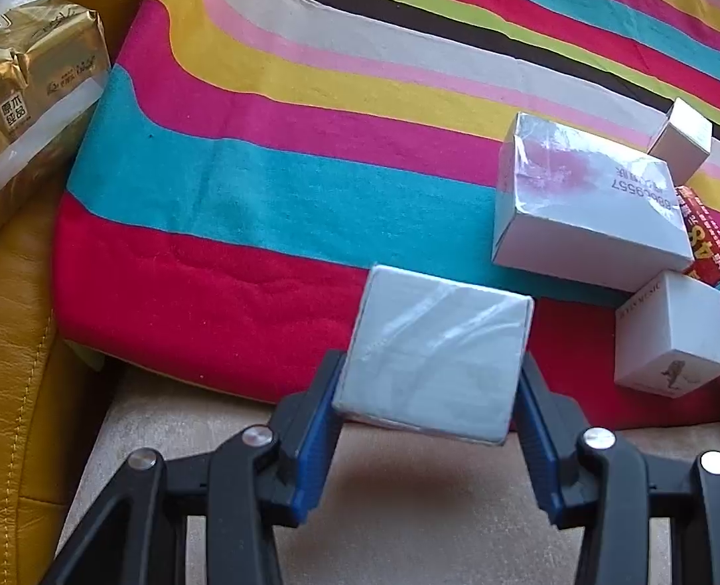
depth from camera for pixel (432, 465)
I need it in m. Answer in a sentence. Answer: Looking through the camera, pixel (432, 465) is about 0.127m away.
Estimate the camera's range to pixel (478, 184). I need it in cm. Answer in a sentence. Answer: Looking through the camera, pixel (478, 184) is about 20.8cm away.
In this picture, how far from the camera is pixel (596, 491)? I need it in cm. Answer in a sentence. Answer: The camera sees pixel (596, 491) at a depth of 6.2cm.
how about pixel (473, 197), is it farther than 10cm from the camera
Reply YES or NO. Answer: YES
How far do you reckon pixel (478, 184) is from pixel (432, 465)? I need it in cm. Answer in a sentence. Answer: The direct distance between pixel (478, 184) and pixel (432, 465) works out to 14.8cm.
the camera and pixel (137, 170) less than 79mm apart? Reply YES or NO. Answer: NO
